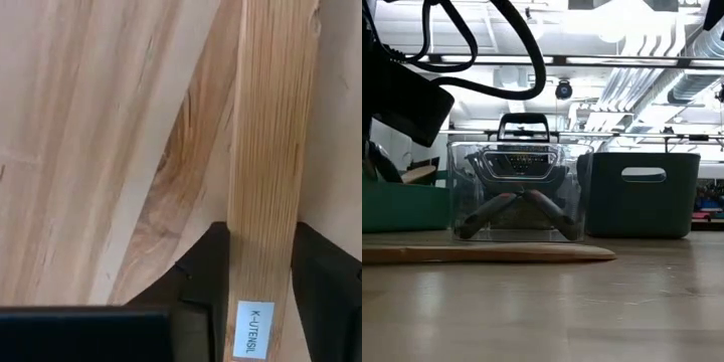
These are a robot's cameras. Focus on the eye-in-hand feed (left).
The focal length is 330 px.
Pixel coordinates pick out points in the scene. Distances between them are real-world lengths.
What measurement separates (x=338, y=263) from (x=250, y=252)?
0.076ft

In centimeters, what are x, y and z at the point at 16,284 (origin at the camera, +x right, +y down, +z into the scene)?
(-4.8, 3.0, 10.3)

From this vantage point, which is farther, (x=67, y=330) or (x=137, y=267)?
(x=137, y=267)

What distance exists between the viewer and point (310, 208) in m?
0.079

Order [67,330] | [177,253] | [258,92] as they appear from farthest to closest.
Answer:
[177,253] > [258,92] > [67,330]

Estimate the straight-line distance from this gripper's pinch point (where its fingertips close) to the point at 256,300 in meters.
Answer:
0.022

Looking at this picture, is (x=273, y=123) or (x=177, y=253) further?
(x=177, y=253)

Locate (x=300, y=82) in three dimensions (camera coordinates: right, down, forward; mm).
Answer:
(26, -21, 67)

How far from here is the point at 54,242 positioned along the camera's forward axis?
0.305 feet

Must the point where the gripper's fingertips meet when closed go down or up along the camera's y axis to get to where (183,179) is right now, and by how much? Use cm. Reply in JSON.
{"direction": "up", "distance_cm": 2.0}

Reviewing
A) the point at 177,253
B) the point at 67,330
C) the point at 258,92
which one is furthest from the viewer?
the point at 177,253

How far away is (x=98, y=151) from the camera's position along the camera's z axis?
8.2 cm

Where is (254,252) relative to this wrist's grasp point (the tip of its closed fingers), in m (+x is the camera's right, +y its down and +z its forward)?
(-0.006, -0.001, -0.022)

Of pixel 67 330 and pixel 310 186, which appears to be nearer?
pixel 67 330

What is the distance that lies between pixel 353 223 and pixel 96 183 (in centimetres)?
6.7

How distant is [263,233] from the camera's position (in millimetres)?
82

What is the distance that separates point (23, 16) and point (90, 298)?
0.244ft

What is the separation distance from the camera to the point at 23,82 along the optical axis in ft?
0.256

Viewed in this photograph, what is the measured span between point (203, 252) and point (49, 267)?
4.7 centimetres

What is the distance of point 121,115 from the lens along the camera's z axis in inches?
3.05

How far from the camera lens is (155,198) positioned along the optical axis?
85 millimetres

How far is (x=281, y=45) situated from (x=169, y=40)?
2.3 cm

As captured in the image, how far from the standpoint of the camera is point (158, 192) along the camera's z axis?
3.32 inches

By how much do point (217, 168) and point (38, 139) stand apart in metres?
0.044

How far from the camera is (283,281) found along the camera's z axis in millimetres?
87

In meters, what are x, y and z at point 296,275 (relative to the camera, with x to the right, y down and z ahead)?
(0.031, 0.025, 0.082)
